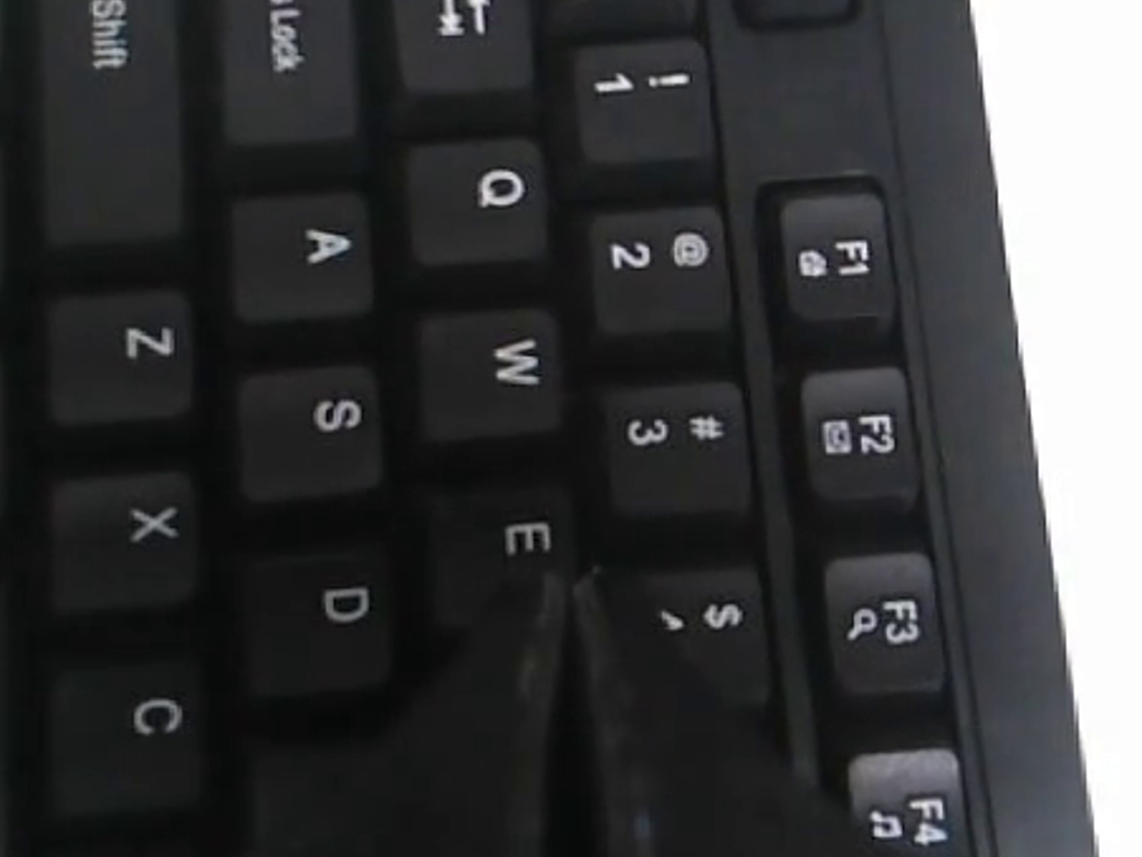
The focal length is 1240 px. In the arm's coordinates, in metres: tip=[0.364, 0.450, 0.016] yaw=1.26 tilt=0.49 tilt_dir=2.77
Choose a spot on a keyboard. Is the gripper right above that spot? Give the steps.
Keyboard: at (281, 259)
Going straight down, the gripper lands at: (564, 722)
Gap right in the picture ≈ -0.031 m
Gap up in the picture ≈ 0.047 m
Picture right, in the arm's axes = (cos(yaw), sin(yaw)) = (cos(1.26), sin(1.26)) = (0.306, 0.952)
Picture up, in the arm's axes = (-sin(yaw), cos(yaw)) = (-0.952, 0.306)
Move = gap right · picture right + gap up · picture up = -0.031 · (0.306, 0.952) + 0.047 · (-0.952, 0.306) = (-0.054, -0.015) m
Target = tip + move = (0.364, 0.450) + (-0.054, -0.015) = (0.310, 0.435) m
Length of the move = √((-0.054)² + (-0.015)²) = 0.056 m
Lined up (within 0.02 m)? 0.056 ≥ 0.02, so no
